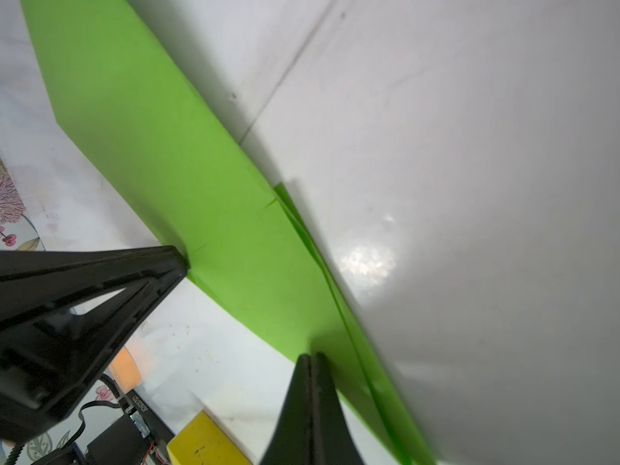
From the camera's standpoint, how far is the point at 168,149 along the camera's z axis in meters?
0.10

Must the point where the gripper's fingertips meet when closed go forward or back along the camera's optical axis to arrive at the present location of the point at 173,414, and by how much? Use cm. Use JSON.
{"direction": "forward", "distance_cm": 19.4}

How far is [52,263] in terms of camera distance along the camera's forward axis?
0.11m

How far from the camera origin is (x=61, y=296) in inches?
3.91

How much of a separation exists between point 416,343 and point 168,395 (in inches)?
11.54

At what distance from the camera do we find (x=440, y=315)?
6.3 cm

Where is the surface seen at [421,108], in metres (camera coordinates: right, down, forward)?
(0.021, -0.022, 0.047)

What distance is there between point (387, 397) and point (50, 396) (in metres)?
0.13

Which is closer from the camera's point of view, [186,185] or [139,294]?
[186,185]

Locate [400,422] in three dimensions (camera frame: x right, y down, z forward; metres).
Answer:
(0.028, 0.054, 0.082)

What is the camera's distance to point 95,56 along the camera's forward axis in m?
0.10

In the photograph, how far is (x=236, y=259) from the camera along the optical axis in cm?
10.2

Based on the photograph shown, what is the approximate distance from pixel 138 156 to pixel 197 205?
40 mm

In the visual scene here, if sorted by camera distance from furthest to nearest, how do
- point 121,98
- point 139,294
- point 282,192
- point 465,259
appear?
point 139,294
point 121,98
point 282,192
point 465,259

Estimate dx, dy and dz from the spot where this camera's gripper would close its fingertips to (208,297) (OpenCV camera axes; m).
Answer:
(-0.051, -0.015, 0.038)

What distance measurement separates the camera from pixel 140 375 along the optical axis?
0.32 m

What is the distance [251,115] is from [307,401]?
0.07m

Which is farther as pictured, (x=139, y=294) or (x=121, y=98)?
(x=139, y=294)

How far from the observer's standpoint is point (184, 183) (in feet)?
0.33

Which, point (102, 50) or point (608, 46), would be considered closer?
point (608, 46)

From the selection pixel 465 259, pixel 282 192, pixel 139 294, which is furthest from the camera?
pixel 139 294

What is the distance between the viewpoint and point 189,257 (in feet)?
0.42

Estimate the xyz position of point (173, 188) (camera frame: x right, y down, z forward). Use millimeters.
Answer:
(-57, -17, 108)

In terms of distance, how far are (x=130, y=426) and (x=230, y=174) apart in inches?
18.06

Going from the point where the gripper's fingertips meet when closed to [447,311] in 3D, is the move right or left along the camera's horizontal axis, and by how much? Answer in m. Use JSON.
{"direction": "right", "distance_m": 0.033}

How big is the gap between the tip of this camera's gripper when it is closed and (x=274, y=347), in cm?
2.1

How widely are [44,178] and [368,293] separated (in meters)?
0.37
